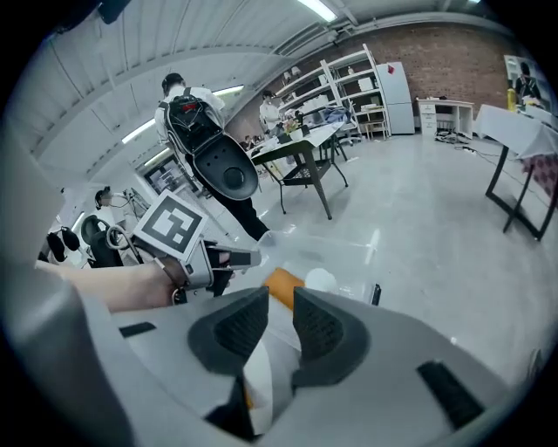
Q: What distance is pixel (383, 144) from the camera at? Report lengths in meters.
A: 1.852
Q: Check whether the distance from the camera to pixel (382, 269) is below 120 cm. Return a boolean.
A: True
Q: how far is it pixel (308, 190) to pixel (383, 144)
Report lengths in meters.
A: 1.849
